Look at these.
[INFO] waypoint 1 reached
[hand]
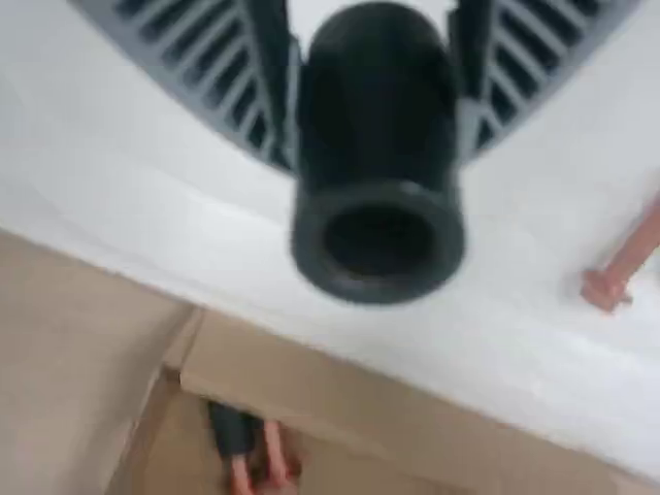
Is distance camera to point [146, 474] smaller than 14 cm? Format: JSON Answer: {"answer": false}
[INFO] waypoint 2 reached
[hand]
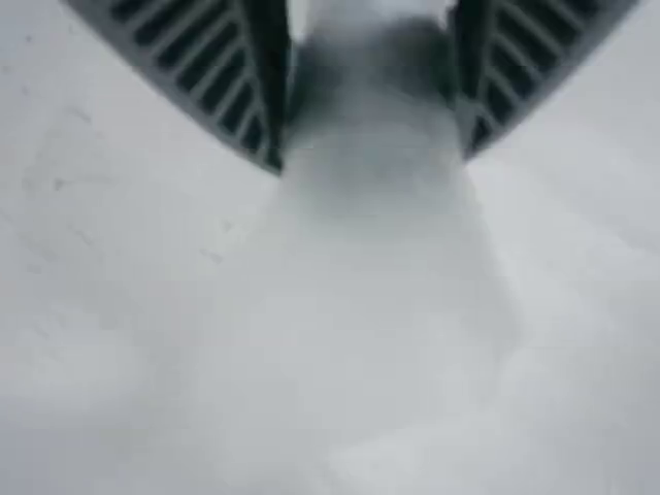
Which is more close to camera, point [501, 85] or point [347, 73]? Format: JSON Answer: {"answer": "point [501, 85]"}
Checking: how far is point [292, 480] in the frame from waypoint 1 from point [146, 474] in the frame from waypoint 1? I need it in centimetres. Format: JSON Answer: {"answer_cm": 8.9}
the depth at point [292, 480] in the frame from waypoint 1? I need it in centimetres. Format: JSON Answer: {"answer_cm": 27.1}
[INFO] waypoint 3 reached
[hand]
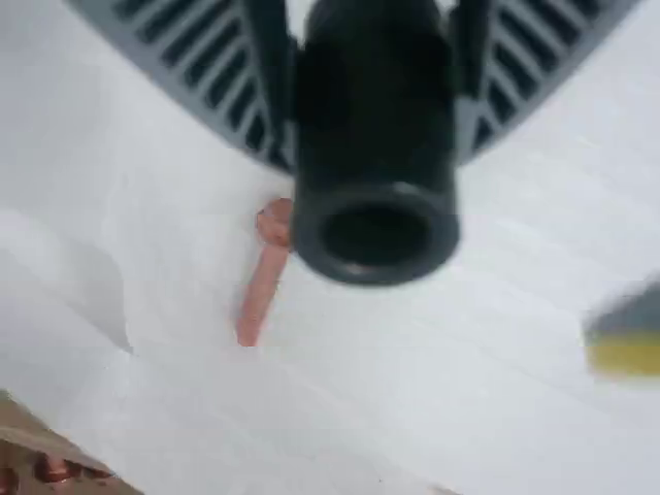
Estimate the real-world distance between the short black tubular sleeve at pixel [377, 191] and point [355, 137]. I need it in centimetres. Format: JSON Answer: {"answer_cm": 0.9}
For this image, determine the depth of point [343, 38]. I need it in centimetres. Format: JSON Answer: {"answer_cm": 8.0}
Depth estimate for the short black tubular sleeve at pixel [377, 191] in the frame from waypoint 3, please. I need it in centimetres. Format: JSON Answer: {"answer_cm": 6.8}
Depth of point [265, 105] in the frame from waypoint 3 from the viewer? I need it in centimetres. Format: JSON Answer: {"answer_cm": 7.5}
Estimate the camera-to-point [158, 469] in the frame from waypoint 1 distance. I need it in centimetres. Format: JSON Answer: {"answer_cm": 28.2}
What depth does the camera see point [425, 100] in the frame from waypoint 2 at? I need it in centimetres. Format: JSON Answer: {"answer_cm": 12.2}
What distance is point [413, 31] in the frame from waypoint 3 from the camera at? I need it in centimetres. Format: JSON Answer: {"answer_cm": 8.0}
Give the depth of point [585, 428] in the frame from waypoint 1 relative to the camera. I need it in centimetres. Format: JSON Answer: {"answer_cm": 27.3}
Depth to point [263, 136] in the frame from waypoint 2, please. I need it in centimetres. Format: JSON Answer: {"answer_cm": 12.7}
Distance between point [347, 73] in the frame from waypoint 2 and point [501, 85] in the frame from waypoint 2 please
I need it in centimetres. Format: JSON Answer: {"answer_cm": 4.2}
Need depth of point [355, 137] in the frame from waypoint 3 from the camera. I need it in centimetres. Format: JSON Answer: {"answer_cm": 7.1}
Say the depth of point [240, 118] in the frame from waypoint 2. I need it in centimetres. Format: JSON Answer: {"answer_cm": 11.8}
